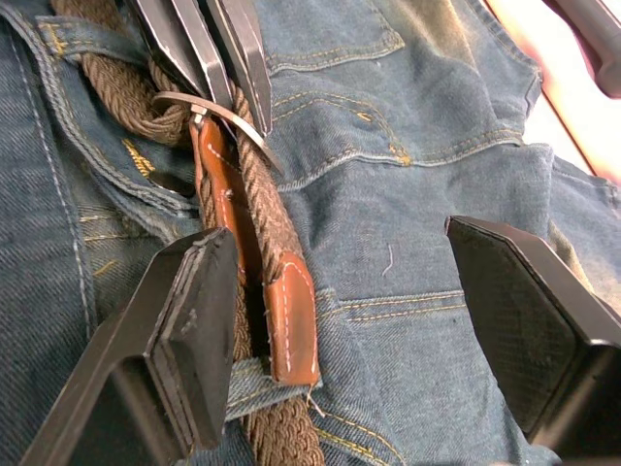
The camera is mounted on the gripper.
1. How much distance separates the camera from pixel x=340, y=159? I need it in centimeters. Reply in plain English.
In this image, the depth of pixel x=340, y=159 is roughly 18.6cm.
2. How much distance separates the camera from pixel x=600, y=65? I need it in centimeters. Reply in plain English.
In this image, the depth of pixel x=600, y=65 is roughly 40.6cm.
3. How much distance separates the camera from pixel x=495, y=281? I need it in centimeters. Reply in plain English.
In this image, the depth of pixel x=495, y=281 is roughly 8.0cm.
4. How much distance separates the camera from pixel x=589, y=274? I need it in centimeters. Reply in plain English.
In this image, the depth of pixel x=589, y=274 is roughly 29.8cm.
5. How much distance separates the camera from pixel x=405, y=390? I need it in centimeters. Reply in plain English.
In this image, the depth of pixel x=405, y=390 is roughly 16.6cm.
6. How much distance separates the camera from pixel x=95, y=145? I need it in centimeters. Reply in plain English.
In this image, the depth of pixel x=95, y=145 is roughly 12.4cm.
